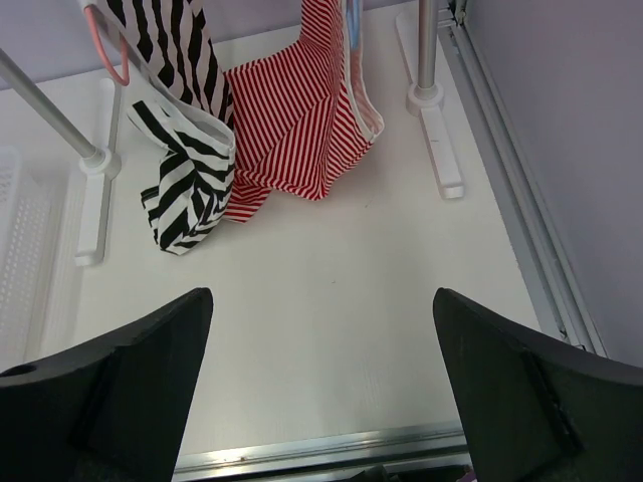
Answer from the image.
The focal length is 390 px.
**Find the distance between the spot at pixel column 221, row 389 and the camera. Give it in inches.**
Approximately 19.5 in

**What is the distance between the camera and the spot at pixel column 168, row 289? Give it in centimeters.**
Approximately 55.7 cm

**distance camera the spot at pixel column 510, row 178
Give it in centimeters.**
Approximately 56.4 cm

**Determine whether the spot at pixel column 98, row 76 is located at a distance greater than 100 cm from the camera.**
No

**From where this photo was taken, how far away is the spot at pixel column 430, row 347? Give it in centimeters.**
Approximately 48.2 cm

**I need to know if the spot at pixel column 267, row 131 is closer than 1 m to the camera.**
Yes

